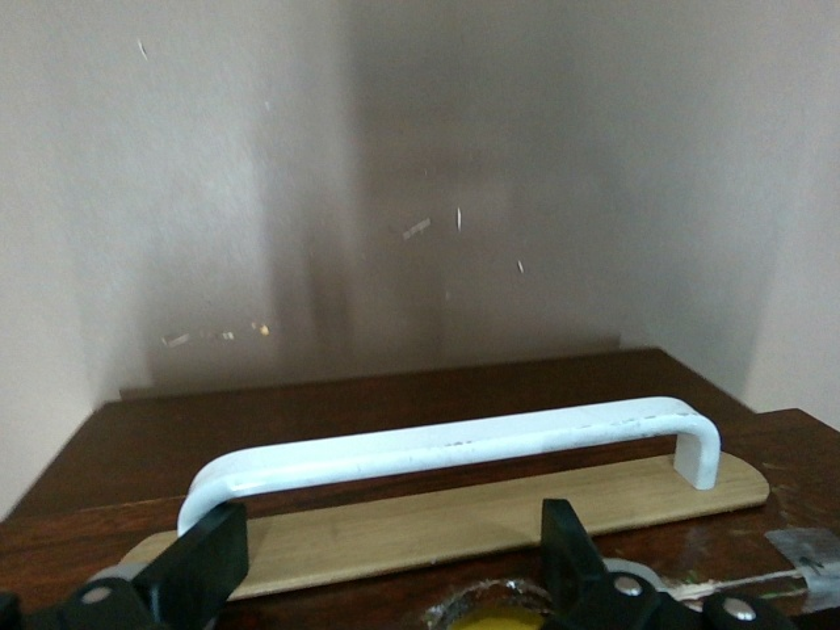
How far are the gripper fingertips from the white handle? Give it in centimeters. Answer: 3.9 centimetres
